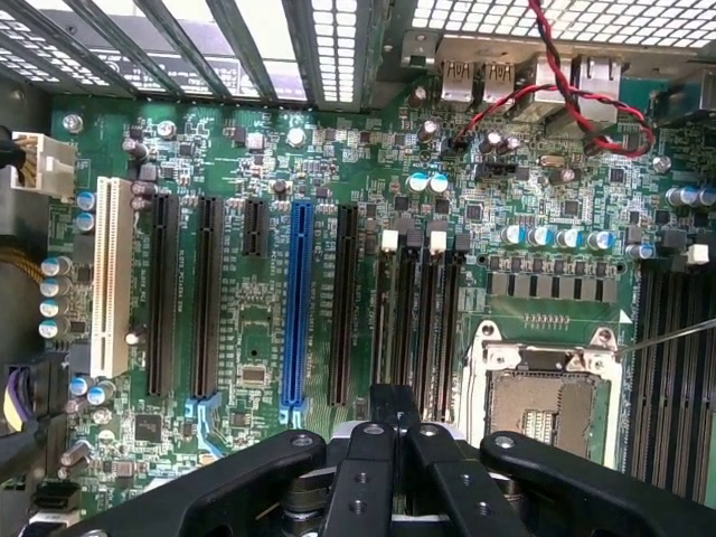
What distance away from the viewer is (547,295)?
199mm

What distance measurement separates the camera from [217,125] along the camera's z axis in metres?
0.20

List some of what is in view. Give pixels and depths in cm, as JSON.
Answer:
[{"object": "open socket", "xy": [545, 408], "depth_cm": 20.4}]

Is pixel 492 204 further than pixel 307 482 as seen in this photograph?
Yes

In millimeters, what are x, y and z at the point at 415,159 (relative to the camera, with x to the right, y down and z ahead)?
(27, -52, 201)

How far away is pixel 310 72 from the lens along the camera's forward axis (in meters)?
0.16

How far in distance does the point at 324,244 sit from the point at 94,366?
111mm

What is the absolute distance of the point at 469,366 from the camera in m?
0.20

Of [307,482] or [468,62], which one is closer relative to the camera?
[307,482]

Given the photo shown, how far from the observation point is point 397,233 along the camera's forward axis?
0.20 meters

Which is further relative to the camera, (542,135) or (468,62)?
(542,135)

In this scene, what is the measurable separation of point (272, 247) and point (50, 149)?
0.10 metres

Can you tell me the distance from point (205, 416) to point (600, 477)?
0.15 meters

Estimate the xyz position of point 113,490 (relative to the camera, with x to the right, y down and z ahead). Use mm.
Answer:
(-113, 101, 202)

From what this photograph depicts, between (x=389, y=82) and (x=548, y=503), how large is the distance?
17.6 centimetres

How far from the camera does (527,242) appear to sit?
20.3 centimetres

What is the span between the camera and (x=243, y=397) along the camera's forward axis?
0.20 metres

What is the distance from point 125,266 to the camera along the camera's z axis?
19.2cm
